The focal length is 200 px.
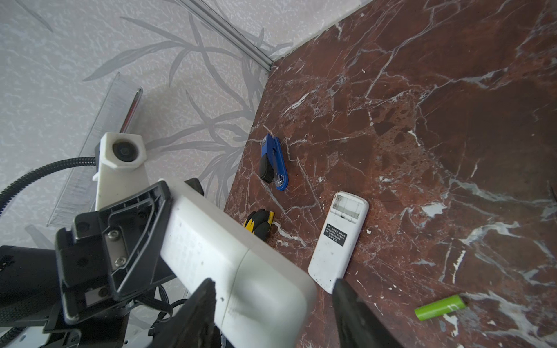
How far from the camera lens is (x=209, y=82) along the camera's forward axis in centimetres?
66.8

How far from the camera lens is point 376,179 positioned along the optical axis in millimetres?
285

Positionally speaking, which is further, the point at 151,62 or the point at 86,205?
the point at 151,62

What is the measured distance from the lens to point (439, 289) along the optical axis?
199mm

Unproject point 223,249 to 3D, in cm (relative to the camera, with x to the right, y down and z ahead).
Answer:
(-2.5, 3.7, 10.3)

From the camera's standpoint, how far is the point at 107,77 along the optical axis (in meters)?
0.526

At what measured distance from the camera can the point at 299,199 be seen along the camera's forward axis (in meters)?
0.396

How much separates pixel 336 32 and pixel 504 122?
1.255ft

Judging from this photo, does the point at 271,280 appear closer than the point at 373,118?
Yes

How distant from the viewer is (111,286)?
0.141m

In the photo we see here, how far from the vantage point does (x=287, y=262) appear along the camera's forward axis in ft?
0.324

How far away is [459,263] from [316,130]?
0.973 ft

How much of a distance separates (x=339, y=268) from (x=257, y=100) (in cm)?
65.9

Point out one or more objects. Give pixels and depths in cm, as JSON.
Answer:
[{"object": "lime-green battery", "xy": [439, 307], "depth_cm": 18.8}]

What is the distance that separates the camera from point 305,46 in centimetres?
55.6

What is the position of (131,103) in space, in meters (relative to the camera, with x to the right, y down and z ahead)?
(-0.339, -0.164, 0.476)

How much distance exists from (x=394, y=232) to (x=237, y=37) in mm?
727

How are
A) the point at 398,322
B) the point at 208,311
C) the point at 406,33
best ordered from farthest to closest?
the point at 406,33
the point at 398,322
the point at 208,311
